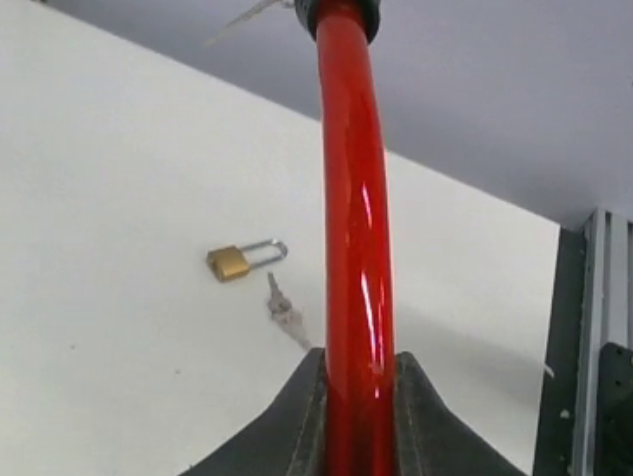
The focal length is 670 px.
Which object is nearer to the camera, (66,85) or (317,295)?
(317,295)

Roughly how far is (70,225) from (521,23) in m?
0.48

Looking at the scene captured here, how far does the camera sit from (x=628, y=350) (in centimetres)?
63.2

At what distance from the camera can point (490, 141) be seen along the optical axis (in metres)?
0.79

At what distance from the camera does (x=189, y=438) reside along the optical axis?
486 millimetres

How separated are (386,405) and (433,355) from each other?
49.0cm

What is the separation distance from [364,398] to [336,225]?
3.3cm

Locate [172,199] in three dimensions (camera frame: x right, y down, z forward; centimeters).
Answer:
(-13.3, -3.4, 64.2)

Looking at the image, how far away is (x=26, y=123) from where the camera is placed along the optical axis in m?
0.66

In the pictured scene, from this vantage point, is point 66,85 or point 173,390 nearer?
point 173,390

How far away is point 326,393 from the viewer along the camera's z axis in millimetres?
117

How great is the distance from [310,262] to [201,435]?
0.20m

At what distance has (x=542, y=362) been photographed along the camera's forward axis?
24.15 inches

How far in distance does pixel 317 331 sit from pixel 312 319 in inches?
0.51

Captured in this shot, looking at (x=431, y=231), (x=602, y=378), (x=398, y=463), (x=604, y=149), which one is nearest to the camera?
(x=398, y=463)

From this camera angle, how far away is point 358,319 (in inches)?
4.61

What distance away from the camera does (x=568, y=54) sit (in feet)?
2.28

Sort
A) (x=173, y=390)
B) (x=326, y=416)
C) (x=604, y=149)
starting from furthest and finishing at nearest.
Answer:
1. (x=604, y=149)
2. (x=173, y=390)
3. (x=326, y=416)

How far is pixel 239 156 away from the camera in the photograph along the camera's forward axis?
0.70 meters

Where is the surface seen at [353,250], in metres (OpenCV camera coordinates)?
(0.007, 0.002, 0.122)

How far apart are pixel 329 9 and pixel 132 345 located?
16.00 inches

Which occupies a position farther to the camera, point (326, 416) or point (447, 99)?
point (447, 99)

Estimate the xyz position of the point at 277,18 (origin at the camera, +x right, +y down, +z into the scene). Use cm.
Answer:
(-4.2, -24.6, 77.9)
